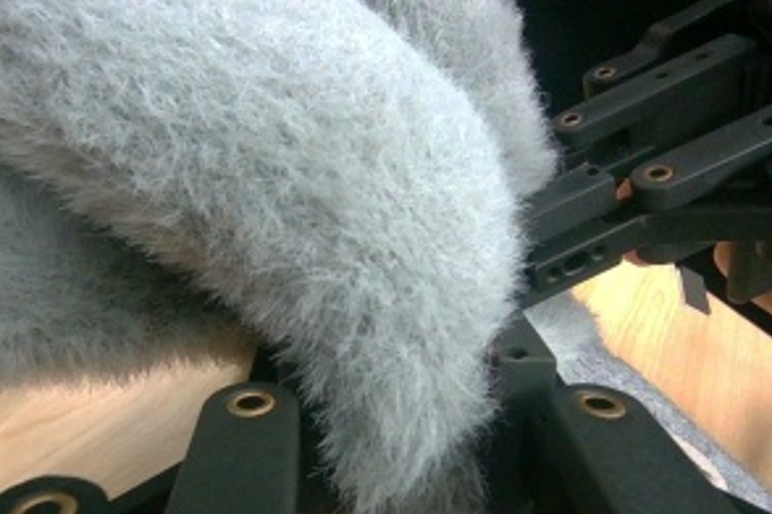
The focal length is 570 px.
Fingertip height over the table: 5.9 inches
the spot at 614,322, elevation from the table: 0.0 inches
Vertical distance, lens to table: 9.2 inches
